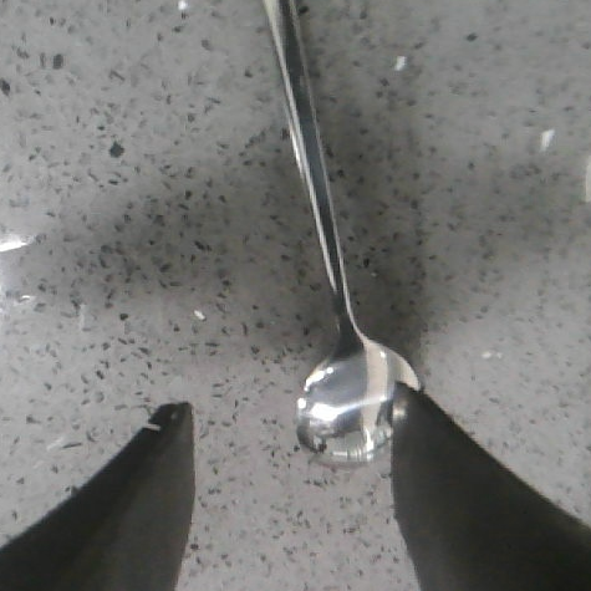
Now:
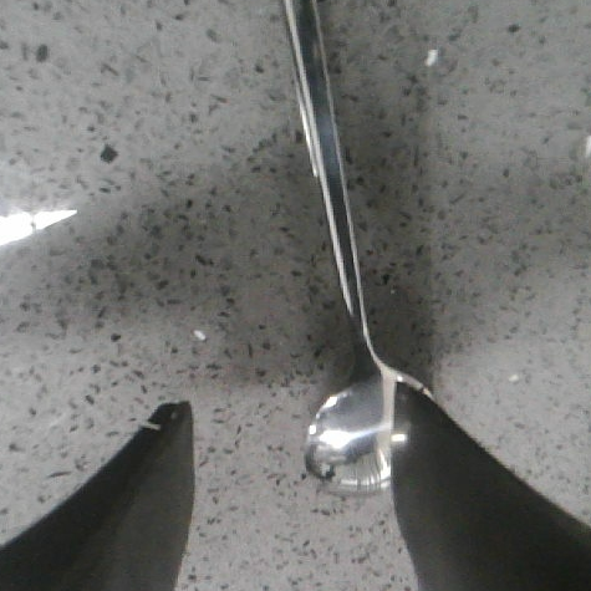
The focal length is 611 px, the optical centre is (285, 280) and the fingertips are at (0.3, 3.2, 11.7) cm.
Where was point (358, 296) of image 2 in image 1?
[341, 278]
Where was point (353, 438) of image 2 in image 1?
[341, 412]
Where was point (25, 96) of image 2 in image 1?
[43, 99]
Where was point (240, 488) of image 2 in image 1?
[238, 459]
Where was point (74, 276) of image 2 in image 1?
[85, 260]
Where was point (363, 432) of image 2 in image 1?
[350, 406]
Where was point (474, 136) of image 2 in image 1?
[441, 132]
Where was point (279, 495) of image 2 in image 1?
[274, 467]
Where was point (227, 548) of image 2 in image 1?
[226, 517]
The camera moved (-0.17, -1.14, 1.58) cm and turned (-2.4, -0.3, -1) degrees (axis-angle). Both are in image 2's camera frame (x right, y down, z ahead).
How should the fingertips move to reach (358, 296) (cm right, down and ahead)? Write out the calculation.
Same point in image 1: (341, 278)
Lens distortion: small
Corrected for the turn = (341, 278) rotated by (2.4, 0.3, 1) degrees = (345, 253)
Shift in y = 253 - 296 = -43 px
Pixels from centre = 253 - 280 = -27 px
Depth = (focal length · move down - pixels from centre · move ahead) / shift = (611 · (-1.14) - (-27) · 1.58) / (-43) = (-696.54 - (-42.66)) / (-43) = -653.88 / (-43) = 15.2 cm
Right of the camera = (x - centre x) · depth / focal length = (358 - 285) · 15.2 / 611 = 1.8 cm
Down from the camera = (y - centre y) · depth / focal length = (296 - 280) · 15.2 / 611 = 0.4 cm
Offset = (right, down, depth) - fingertips = (1.8, 0.4, 15.2) - (0.3, 3.2, 11.7) = (1.5, -2.8, 3.5) cm
Between the fingers? no
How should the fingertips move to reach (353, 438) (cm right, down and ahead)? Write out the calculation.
Same point in image 1: (341, 412)
Lens distortion: small
Corrected for the turn = (341, 412) rotated by (2.4, 0.3, 1) degrees = (342, 386)
Shift in y = 386 - 438 = -52 px
Pixels from centre = 386 - 280 = 106 px
Depth = (focal length · move down - pixels from centre · move ahead) / shift = (611 · (-1.14) - 106 · 1.58) / (-52) = (-696.54 - 167.48) / (-52) = -864.02 / (-52) = 16.6 cm
Right of the camera = (x - centre x) · depth / focal length = (353 - 285) · 16.6 / 611 = 1.8 cm
Down from the camera = (y - centre y) · depth / focal length = (438 - 280) · 16.6 / 611 = 4.3 cm
Offset = (right, down, depth) - fingertips = (1.8, 4.3, 16.6) - (0.3, 3.2, 11.7) = (1.5, 1.1, 4.9) cm
Between the fingers? no
